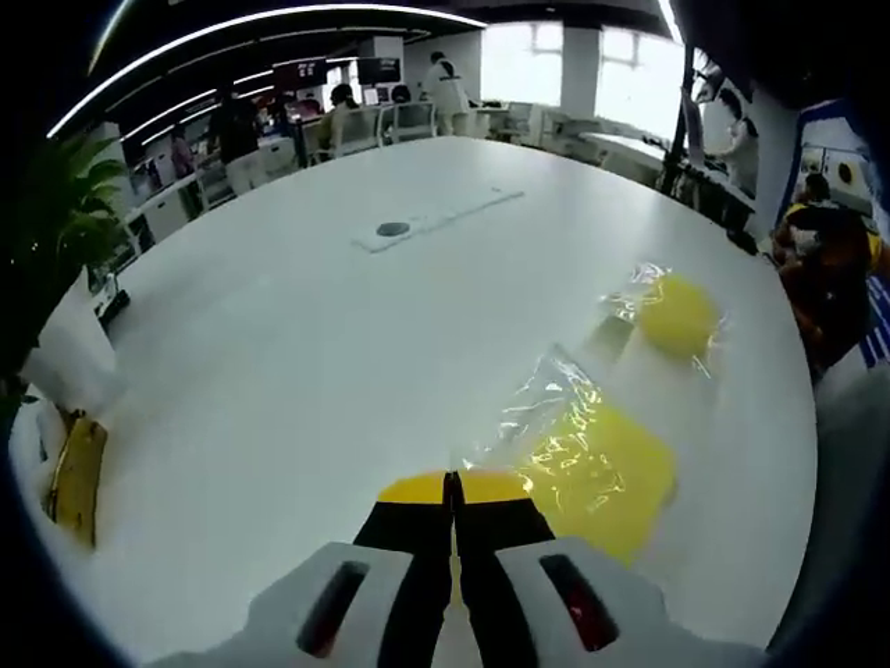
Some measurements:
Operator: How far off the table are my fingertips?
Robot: ~3 centimeters
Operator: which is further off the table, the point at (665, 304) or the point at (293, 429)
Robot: the point at (665, 304)
